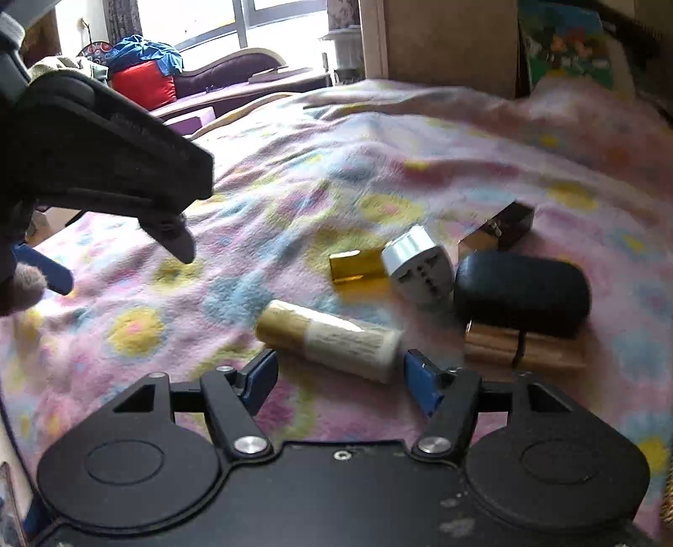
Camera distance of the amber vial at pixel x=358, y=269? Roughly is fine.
21cm
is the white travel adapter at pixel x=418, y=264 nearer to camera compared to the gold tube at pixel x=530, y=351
Nope
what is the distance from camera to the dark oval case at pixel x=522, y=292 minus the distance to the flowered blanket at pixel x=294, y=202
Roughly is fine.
-13cm
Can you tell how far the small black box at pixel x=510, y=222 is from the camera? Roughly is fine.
21cm
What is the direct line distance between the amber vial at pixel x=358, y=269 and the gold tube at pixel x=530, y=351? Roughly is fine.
12cm
